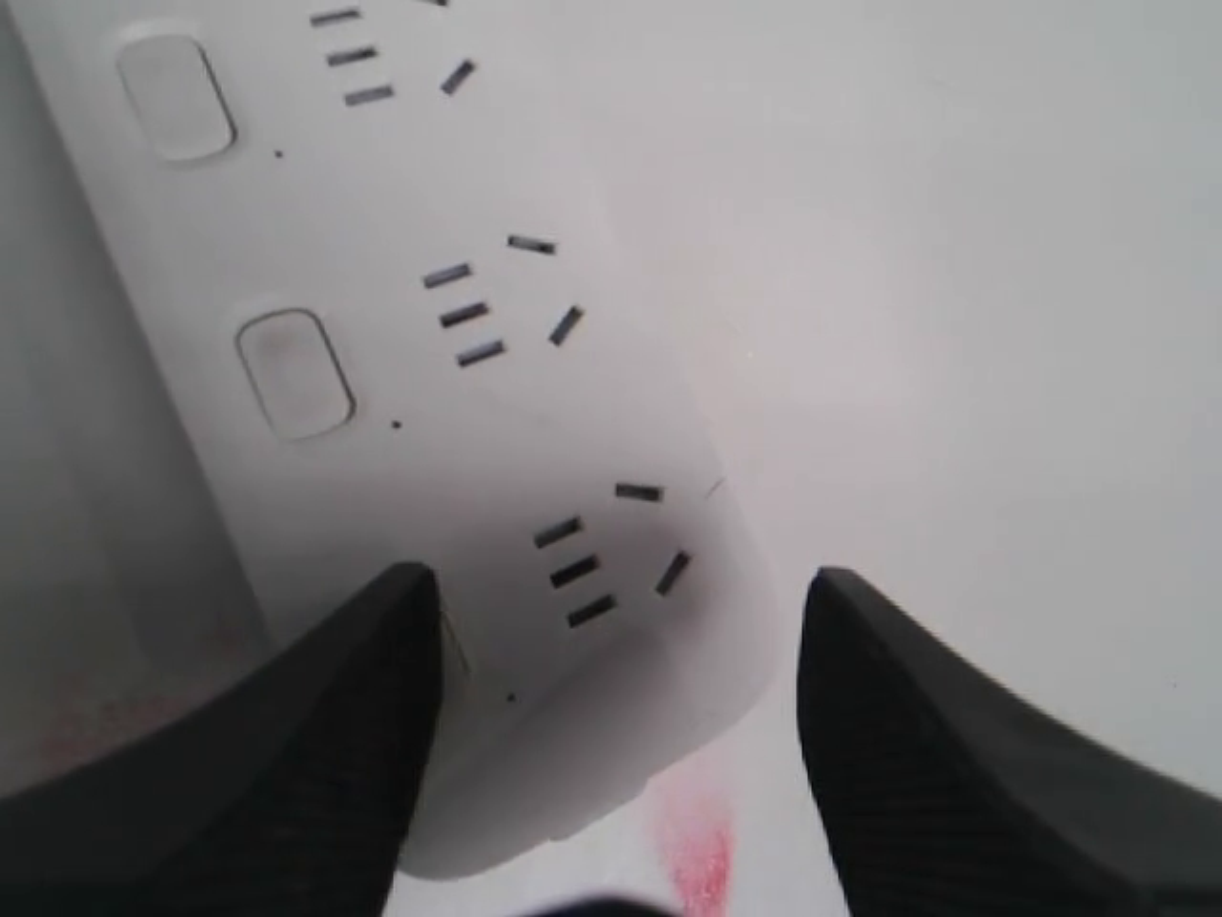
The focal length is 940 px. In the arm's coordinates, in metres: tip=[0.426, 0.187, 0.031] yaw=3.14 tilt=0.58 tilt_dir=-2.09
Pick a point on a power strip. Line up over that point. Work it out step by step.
Power strip: at (575, 480)
Going straight down, the gripper lands at: (576, 663)
Error right in the image ≈ 0.000 m
Error up in the image ≈ 0.027 m
Image right, in the arm's axes = (cos(yaw), sin(yaw)) = (cos(3.14), sin(3.14)) = (-1.000, 0.002)
Image up, in the arm's axes = (-sin(yaw), cos(yaw)) = (-0.002, -1.000)
Move = error right × image right + error up × image up = 0.000 × (-1.000, 0.002) + 0.027 × (-0.002, -1.000) = (0.000, -0.027) m
New position = tip + move = (0.426, 0.187) + (0.000, -0.027) = (0.426, 0.160) m
Length of the move = √(0.000² + (-0.027)²) = 0.027 m
Lined up to begin with (within 0.02 m)? 0.027 ≥ 0.02, so no
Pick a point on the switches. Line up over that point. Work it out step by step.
Switches: at (296, 373)
Going straight down, the gripper lands at: (576, 663)
Error right in the image ≈ -0.041 m
Error up in the image ≈ 0.040 m
Image right, in the arm's axes = (cos(yaw), sin(yaw)) = (cos(3.14), sin(3.14)) = (-1.000, 0.002)
Image up, in the arm's axes = (-sin(yaw), cos(yaw)) = (-0.002, -1.000)
Move = error right × image right + error up × image up = -0.041 × (-1.000, 0.002) + 0.040 × (-0.002, -1.000) = (0.041, -0.040) m
New position = tip + move = (0.426, 0.187) + (0.041, -0.040) = (0.467, 0.147) m
Length of the move = √(0.041² + (-0.040)²) = 0.057 m
Lined up to begin with (within 0.02 m)? 0.057 ≥ 0.02, so no
